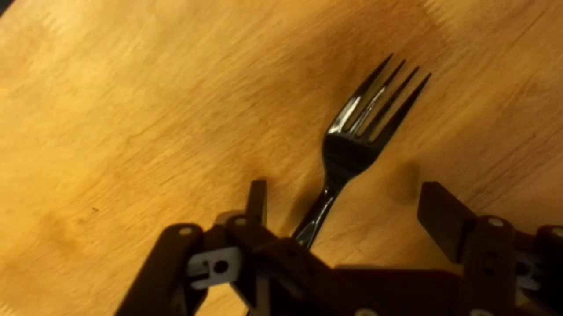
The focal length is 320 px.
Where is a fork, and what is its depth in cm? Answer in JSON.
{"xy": [350, 150], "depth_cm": 15.5}
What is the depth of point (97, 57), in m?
0.14
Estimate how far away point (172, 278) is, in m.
0.09
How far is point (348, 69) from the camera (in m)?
0.15
